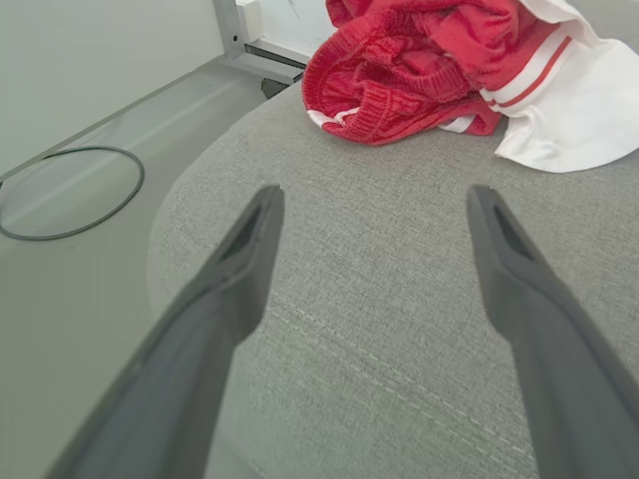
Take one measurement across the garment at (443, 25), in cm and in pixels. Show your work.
Physical span ≈ 21.7 cm
Endpoints: (327, 8), (636, 55)
Span in pixels = √((636 - 327)² + (55 - 8)²) = 313 px
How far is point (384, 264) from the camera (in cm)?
23.7
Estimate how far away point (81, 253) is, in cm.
73.8
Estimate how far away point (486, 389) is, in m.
0.193
